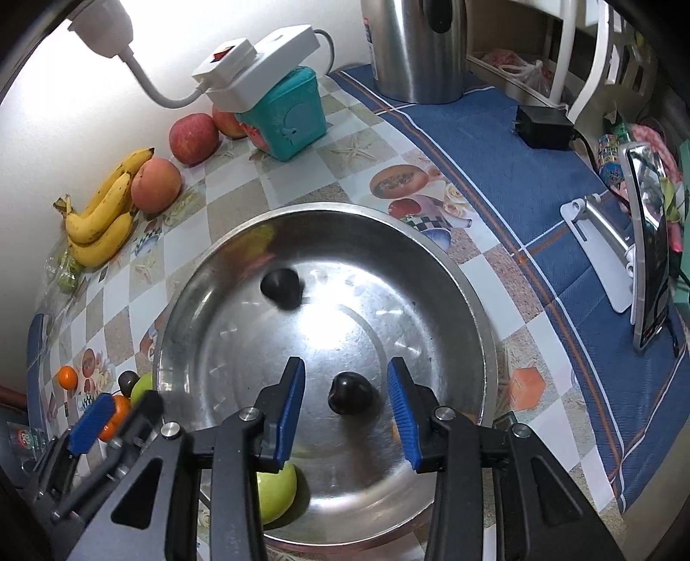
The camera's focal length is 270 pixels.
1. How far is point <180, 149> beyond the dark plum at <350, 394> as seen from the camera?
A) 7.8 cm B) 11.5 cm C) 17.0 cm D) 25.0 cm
B
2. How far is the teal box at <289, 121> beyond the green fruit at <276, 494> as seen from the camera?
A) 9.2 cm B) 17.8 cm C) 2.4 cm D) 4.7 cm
A
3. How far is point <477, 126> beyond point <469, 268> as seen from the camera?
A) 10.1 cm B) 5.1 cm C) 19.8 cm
B
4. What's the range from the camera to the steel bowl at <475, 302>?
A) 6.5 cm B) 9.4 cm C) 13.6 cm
C
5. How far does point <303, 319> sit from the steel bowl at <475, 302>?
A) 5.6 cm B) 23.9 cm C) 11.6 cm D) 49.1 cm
C
